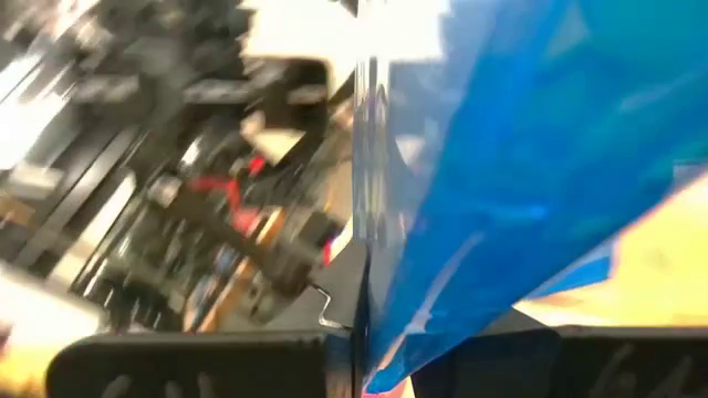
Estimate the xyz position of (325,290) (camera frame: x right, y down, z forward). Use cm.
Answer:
(-0.5, 1.9, 7.2)

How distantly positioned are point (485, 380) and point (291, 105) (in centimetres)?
26.0

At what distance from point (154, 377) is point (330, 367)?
0.018 metres

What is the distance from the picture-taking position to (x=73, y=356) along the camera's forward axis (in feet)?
0.107

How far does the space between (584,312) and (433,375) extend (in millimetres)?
353

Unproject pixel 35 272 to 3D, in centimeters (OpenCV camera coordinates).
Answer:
(-224.6, 54.3, 253.6)

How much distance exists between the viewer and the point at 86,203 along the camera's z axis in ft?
9.129

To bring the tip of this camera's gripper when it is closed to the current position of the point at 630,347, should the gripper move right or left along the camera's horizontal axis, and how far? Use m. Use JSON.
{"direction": "right", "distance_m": 0.016}

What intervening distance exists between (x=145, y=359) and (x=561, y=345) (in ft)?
0.131

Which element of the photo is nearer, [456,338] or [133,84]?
[456,338]

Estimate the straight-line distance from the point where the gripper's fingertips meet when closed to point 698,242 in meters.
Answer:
0.343

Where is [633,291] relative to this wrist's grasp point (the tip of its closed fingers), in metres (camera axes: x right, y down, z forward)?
(0.244, 0.067, 0.213)

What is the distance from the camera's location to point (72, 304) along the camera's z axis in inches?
92.24

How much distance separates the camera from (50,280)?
96.36 inches

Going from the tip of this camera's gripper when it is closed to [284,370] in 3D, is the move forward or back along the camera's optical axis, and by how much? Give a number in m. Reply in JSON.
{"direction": "back", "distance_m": 0.075}

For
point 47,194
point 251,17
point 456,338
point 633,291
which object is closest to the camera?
point 456,338

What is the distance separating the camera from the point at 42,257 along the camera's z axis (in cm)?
258.6

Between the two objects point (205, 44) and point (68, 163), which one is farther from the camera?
point (68, 163)

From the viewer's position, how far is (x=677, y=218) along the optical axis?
0.325 m

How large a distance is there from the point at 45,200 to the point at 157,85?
325.0 cm

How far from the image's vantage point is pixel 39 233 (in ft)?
8.580

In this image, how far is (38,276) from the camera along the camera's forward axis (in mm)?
2530

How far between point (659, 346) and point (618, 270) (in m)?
0.386

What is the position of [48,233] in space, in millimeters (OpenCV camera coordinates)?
(-2243, 277, 2632)

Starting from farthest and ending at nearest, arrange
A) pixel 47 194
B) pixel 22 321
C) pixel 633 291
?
pixel 47 194 > pixel 22 321 > pixel 633 291

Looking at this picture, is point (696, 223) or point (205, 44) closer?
point (205, 44)

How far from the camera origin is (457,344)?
0.198 ft
